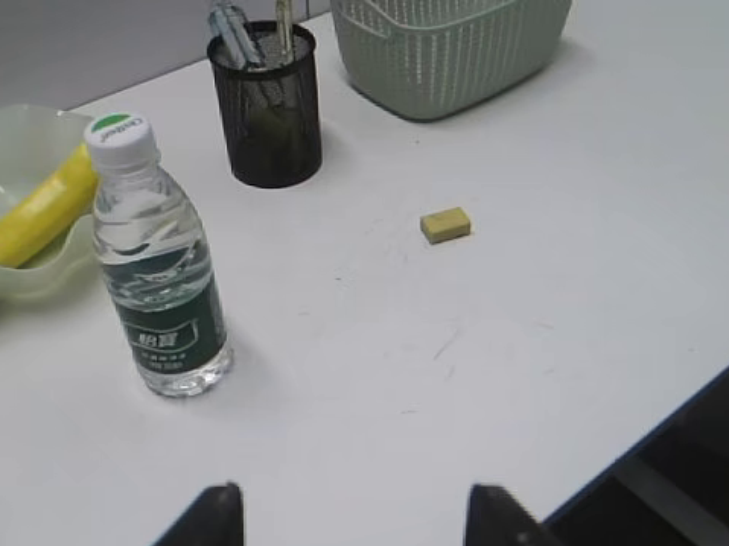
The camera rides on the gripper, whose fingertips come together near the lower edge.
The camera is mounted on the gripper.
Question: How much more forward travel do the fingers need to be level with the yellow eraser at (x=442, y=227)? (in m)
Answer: 0.427 m

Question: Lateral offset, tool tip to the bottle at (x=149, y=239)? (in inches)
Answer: 3.7 in left

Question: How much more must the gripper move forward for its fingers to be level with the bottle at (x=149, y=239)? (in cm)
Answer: 25.9 cm

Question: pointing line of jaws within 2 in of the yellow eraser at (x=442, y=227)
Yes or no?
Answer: no

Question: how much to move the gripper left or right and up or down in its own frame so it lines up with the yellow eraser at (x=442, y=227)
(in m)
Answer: 0.071 m right, then 0.047 m down

